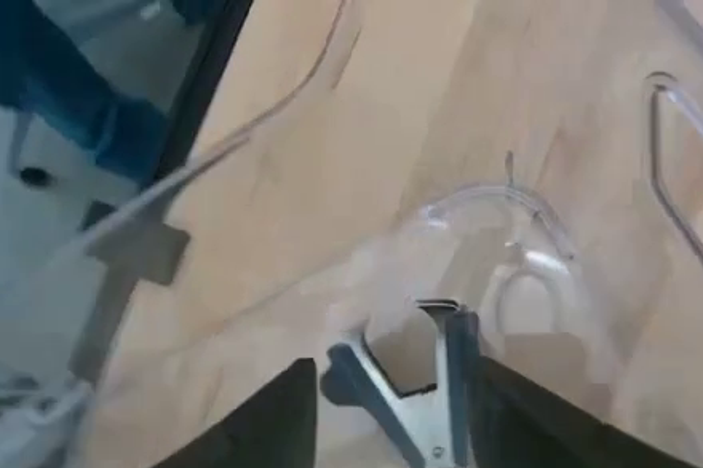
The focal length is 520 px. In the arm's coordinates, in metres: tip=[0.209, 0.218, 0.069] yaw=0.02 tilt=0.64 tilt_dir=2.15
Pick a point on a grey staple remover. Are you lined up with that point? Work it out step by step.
Grey staple remover: pixel (411, 404)
Going straight down, the gripper lands at: (447, 380)
Gap right in the image ≈ -0.012 m
Gap up in the image ≈ -0.008 m
Image right, in the arm's axes = (cos(yaw), sin(yaw)) = (cos(0.02), sin(0.02)) = (1.000, 0.020)
Image up, in the arm's axes = (-sin(yaw), cos(yaw)) = (-0.020, 1.000)
Move = gap right × image right + gap up × image up = -0.012 × (1.000, 0.020) + (-0.008) × (-0.020, 1.000) = (-0.012, -0.008) m
New position = tip + move = (0.209, 0.218) + (-0.012, -0.008) = (0.197, 0.210) m
Distance to move = √((-0.012)² + (-0.008)²) = 0.014 m
Lined up (within 0.02 m)? 0.014 < 0.02, so yes
